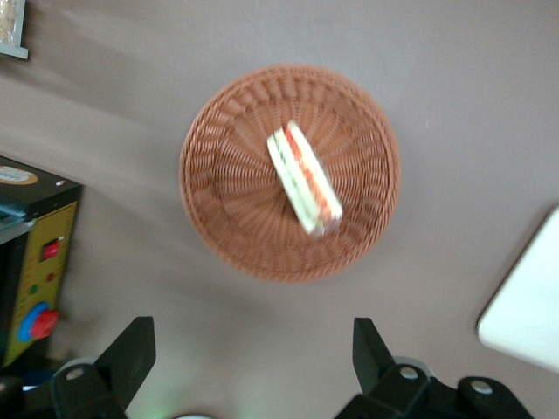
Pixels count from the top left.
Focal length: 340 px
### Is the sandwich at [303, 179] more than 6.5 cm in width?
no

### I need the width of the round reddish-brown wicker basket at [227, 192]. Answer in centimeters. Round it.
29 cm

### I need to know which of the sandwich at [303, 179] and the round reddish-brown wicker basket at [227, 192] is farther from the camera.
the round reddish-brown wicker basket

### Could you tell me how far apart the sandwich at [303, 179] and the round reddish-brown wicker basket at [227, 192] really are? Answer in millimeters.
137 mm

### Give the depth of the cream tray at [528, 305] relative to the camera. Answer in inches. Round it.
22 in

